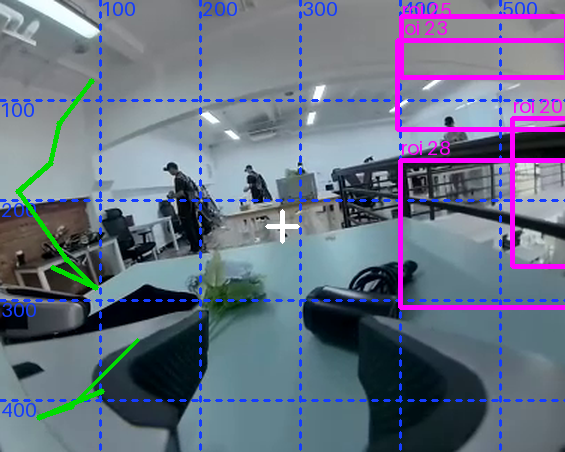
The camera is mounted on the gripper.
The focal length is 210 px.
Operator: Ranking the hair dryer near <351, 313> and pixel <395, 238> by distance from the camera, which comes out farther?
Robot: pixel <395, 238>
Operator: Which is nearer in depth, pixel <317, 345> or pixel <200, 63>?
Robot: pixel <317, 345>
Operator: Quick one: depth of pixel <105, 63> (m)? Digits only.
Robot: 2.02
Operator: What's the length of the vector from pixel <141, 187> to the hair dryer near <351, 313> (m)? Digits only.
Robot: 4.60
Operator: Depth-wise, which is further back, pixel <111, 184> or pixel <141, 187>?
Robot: pixel <141, 187>
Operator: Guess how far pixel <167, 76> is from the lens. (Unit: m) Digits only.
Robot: 2.24
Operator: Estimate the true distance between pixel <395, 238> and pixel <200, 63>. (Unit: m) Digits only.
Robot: 3.02
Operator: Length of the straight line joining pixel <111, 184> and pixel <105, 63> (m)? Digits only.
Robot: 1.94
